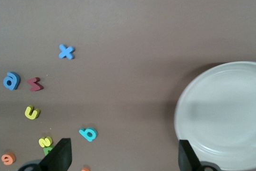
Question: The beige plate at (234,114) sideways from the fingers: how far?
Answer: right 183 millimeters

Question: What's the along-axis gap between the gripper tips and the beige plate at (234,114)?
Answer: approx. 156 millimeters

